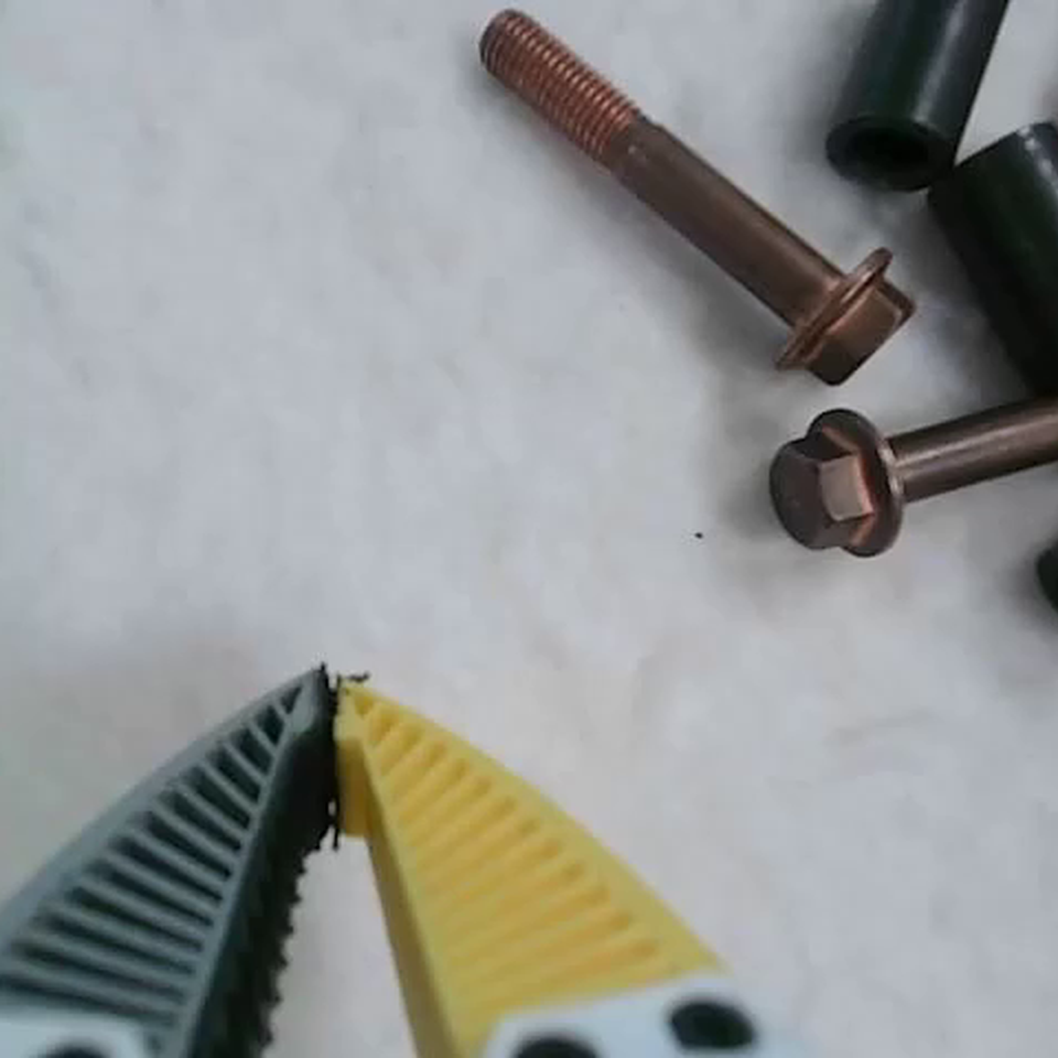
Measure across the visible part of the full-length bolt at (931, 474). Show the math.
Physical span: about 3.8 cm
Opposite edges: (771, 490), (1044, 464)
Span in pixels = sqrt((1044 - 771)^2 + (490 - 464)^2) = 274 px
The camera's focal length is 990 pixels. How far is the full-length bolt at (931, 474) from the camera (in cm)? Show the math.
Depth = focal length * physical span / span in pixels = 990 * 3.8 / 274 = 13.7 cm
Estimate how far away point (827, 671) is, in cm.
14.5
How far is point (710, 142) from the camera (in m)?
0.164
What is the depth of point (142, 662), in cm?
15.5
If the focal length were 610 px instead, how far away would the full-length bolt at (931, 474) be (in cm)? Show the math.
Depth = focal length * physical span / span in pixels = 610 * 3.8 / 274 = 8.5 cm
